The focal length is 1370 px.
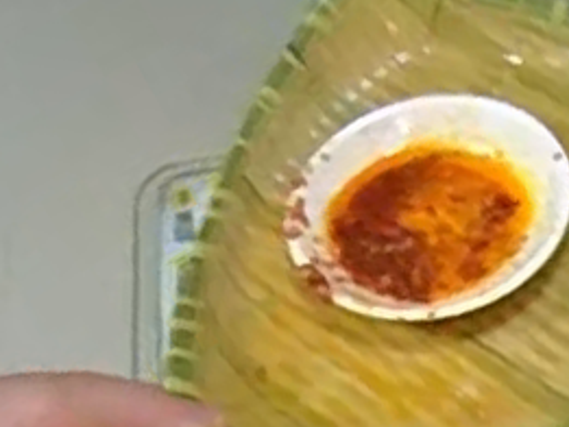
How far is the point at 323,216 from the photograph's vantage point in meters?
0.492

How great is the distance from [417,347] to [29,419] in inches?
5.24

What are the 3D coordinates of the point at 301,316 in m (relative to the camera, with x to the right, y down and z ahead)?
(0.006, 0.036, 0.481)

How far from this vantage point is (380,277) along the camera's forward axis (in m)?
0.473

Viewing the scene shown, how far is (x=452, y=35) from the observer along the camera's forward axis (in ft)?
1.779

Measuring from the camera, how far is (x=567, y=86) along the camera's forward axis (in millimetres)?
513

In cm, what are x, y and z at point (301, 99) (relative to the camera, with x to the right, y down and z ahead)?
(0.7, -4.4, 53.7)

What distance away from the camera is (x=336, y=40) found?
541 mm

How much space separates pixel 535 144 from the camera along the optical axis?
18.98 inches

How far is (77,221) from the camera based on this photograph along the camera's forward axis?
2.176 meters

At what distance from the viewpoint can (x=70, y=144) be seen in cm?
215.8

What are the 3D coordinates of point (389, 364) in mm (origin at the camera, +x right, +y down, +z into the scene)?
(35, 51, 464)

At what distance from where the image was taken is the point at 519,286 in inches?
17.53
